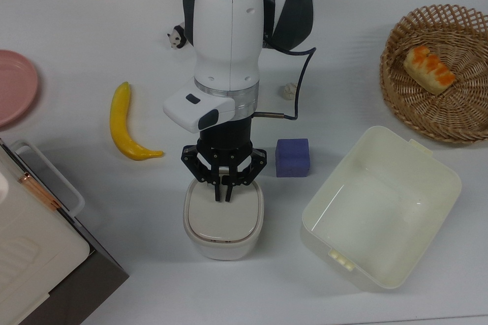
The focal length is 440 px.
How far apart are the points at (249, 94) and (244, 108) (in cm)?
2.1
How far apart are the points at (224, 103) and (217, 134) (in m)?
0.062
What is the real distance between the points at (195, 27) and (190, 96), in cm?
8.8
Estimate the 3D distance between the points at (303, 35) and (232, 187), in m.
0.260
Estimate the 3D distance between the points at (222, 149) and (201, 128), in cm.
7.2
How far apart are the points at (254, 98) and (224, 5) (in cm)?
13.6
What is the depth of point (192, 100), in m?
0.559
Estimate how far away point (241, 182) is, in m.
0.689
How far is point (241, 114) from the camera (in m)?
0.580
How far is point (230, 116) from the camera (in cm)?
57.1
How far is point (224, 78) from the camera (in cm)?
54.3
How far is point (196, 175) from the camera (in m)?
0.681
